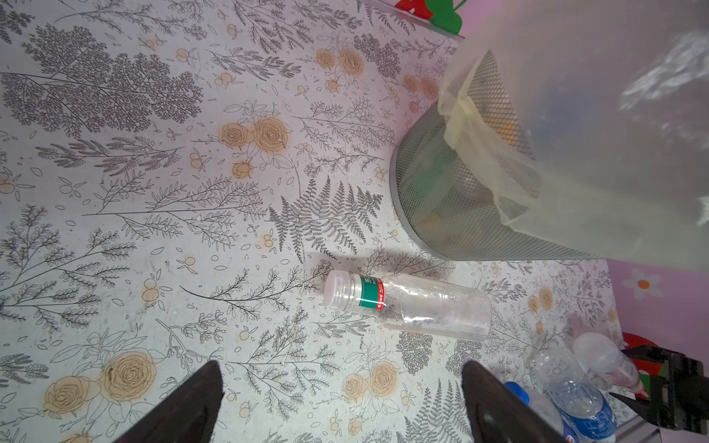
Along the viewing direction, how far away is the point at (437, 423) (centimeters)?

32.1 cm

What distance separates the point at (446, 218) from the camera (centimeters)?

27.8 cm

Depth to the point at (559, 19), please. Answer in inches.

4.7 in

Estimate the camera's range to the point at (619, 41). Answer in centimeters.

10.5 cm

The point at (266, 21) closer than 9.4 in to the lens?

No

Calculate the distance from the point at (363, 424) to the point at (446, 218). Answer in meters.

0.241 m

